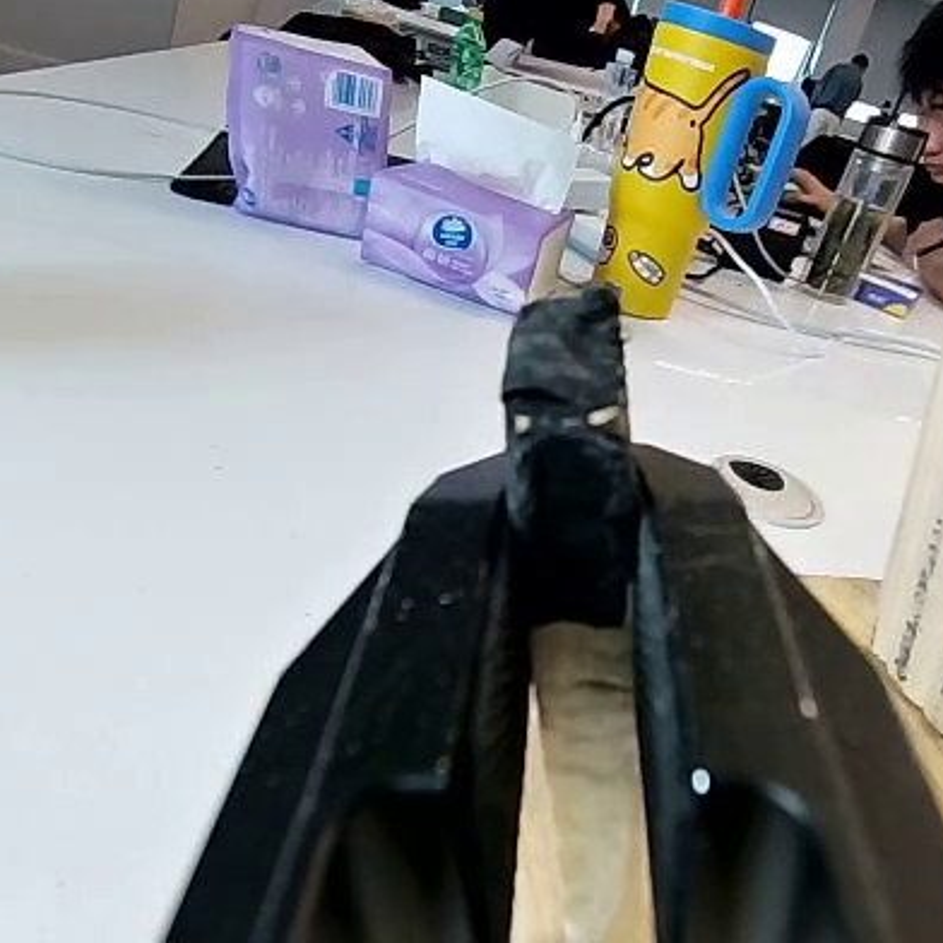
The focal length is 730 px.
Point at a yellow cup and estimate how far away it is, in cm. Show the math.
Location: (703, 95)
Edges: (624, 149), (779, 194)
Apparent size = √((779 - 624)² + (194 - 149)²) = 161 px
True size ≈ 11.6 cm
Distance = focal length · true size / apparent size = 730 · 11.6 / 161 = 52.6 cm
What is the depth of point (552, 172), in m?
0.49
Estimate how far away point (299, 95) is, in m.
0.47
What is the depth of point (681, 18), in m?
0.48
